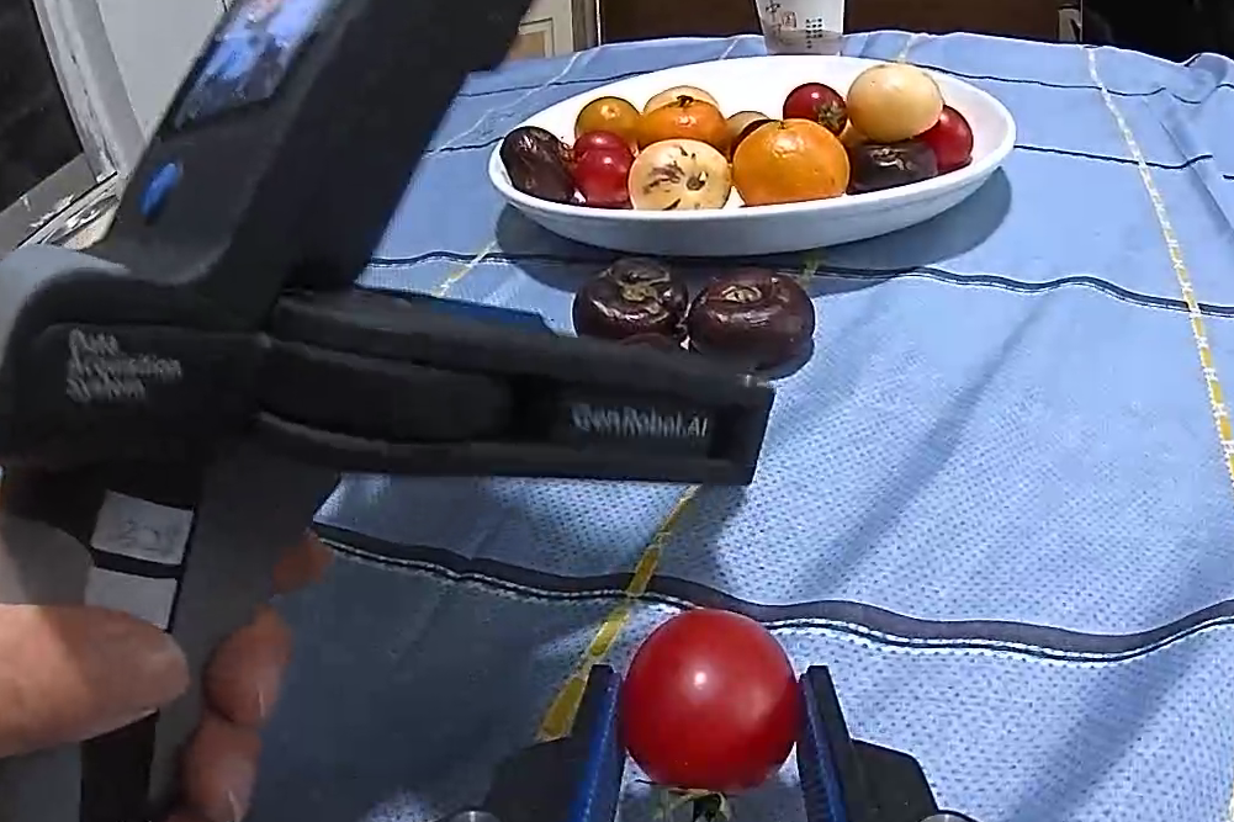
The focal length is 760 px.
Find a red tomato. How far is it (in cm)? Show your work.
Position in the image: (709, 706)
Endpoints: (656, 628), (761, 783)
Span in pixels = sqrt((761 - 656)**2 + (783 - 628)**2) = 187 px
Actual span ~ 2.9 cm
Depth = focal length * actual span / span in pixels = 760 * 2.9 / 187 = 11.8 cm
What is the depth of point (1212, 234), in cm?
28.1
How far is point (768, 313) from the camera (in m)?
0.234
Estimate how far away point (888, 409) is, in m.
0.222
